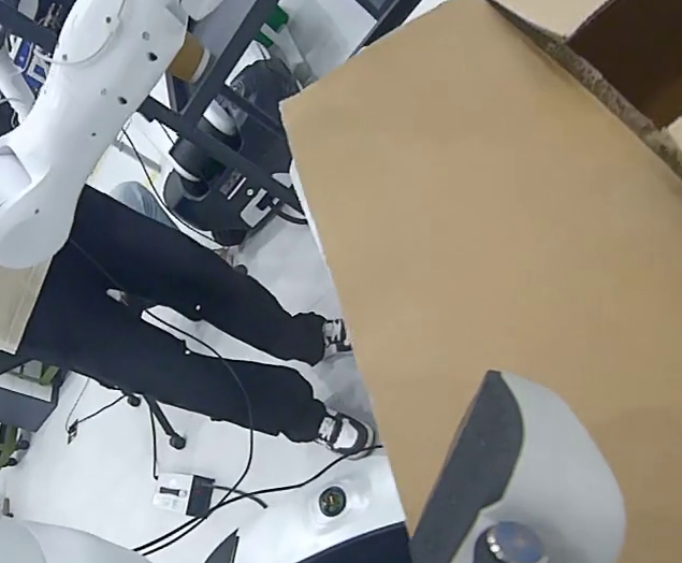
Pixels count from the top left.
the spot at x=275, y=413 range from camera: 116.0 cm
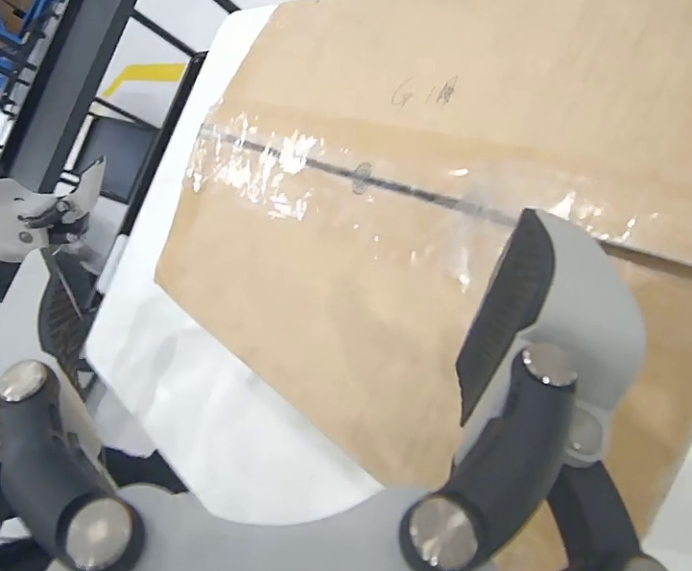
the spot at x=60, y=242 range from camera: 37.0 cm
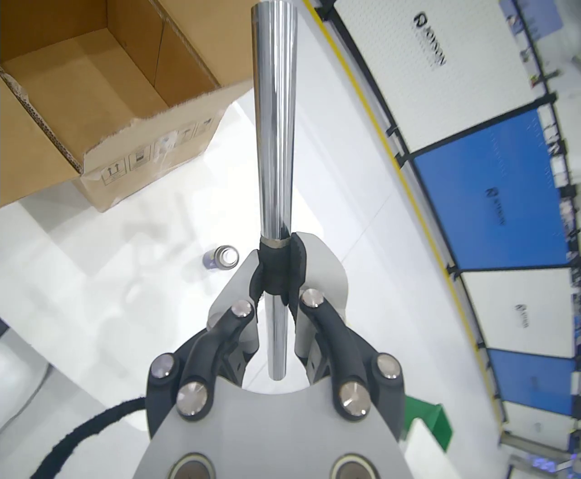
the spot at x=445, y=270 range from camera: 259.2 cm
